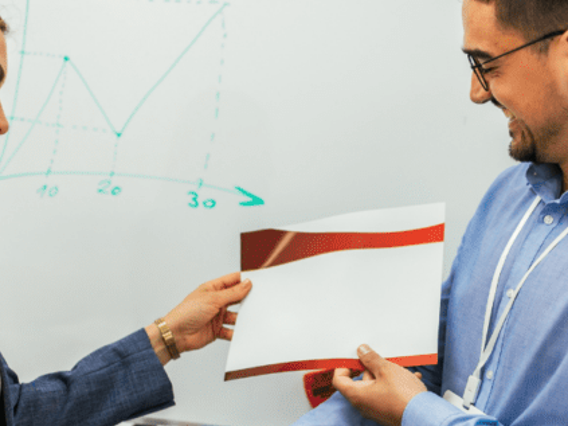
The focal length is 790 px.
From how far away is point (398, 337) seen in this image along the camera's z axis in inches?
41.9

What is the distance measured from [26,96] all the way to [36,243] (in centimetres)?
28

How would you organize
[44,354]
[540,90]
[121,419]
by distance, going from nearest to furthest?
[540,90]
[121,419]
[44,354]

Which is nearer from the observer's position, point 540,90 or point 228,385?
point 540,90

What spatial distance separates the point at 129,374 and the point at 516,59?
77 cm

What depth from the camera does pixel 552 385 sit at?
933 millimetres

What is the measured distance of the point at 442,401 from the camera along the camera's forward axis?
1002 mm

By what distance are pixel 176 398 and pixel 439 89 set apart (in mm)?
746

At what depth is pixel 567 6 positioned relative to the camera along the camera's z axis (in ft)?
3.19

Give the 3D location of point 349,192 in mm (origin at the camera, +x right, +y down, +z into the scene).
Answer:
(119, -35, 1398)

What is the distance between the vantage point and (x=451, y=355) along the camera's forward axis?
112 centimetres

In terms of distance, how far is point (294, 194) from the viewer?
1.43 metres

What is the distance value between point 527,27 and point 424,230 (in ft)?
0.99

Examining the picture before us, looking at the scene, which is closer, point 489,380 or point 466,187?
point 489,380

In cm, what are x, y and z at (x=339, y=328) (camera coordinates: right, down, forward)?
(8, 16, 111)

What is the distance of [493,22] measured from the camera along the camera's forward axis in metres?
1.02

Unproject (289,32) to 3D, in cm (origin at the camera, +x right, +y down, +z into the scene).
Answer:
(1, -32, 142)

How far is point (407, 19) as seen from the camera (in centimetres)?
136

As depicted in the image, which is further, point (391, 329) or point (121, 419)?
point (121, 419)

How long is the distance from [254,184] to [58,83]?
1.39 feet

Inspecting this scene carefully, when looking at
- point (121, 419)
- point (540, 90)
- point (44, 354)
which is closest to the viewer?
point (540, 90)

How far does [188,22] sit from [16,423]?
0.74m

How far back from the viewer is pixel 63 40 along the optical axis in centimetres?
154
